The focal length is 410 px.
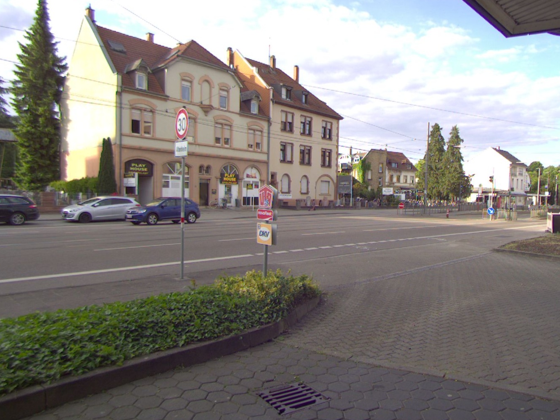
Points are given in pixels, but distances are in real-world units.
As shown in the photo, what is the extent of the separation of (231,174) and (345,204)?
15664 millimetres

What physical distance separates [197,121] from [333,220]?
18812 millimetres

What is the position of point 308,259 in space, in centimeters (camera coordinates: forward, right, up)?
(1162, 83, -133)

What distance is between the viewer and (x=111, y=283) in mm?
7958

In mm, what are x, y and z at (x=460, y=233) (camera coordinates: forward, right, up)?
(19533, 8869, -1131)

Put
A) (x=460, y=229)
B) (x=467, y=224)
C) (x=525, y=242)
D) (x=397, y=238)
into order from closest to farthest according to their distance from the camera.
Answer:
(x=525, y=242) → (x=397, y=238) → (x=460, y=229) → (x=467, y=224)

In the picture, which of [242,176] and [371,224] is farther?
[242,176]

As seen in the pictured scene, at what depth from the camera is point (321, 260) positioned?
1135cm

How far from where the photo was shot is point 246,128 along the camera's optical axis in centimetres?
4297

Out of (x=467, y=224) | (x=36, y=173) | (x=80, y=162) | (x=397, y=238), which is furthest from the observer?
(x=36, y=173)

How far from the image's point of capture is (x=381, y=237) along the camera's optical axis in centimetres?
1720

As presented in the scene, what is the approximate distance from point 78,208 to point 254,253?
1637 centimetres

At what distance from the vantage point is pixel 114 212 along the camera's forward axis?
26362 mm

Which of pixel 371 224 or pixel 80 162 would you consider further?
pixel 80 162

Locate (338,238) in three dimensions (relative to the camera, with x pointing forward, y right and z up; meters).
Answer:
(16.60, 2.39, -1.10)

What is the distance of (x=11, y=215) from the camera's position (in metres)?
22.5

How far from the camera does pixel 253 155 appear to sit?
144 feet

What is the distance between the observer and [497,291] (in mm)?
7006

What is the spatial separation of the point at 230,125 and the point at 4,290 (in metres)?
35.5

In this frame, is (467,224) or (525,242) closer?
(525,242)

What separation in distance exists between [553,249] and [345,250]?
6.14 metres

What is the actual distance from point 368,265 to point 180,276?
15.2ft

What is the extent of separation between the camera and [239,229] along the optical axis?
19286 mm
